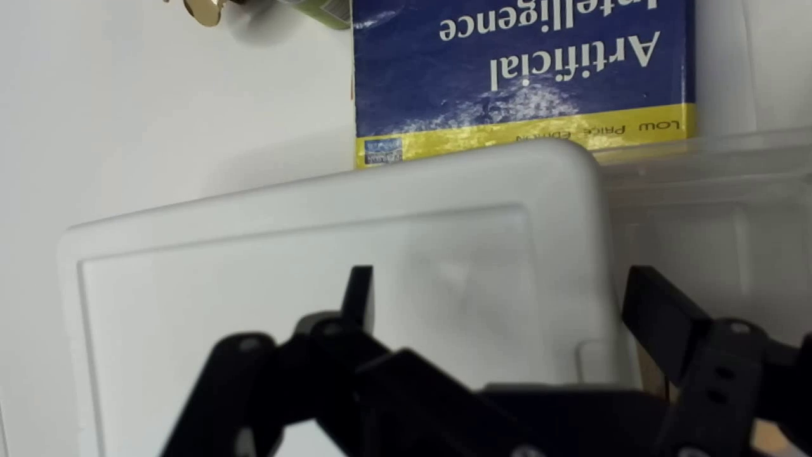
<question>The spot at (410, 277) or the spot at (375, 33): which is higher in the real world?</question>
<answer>the spot at (410, 277)</answer>
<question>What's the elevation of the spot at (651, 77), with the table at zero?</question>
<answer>approx. 1.6 in</answer>
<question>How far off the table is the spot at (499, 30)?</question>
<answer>approx. 1.6 in</answer>
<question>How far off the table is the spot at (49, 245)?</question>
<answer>approx. 0.0 in</answer>
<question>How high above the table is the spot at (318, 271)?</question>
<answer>approx. 4.7 in</answer>
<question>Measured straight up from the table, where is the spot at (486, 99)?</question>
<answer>approx. 1.7 in</answer>
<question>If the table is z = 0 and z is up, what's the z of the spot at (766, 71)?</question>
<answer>approx. 0.0 in</answer>
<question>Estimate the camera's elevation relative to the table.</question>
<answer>approx. 11.3 in</answer>
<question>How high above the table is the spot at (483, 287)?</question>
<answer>approx. 4.6 in</answer>
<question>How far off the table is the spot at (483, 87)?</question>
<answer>approx. 1.6 in</answer>
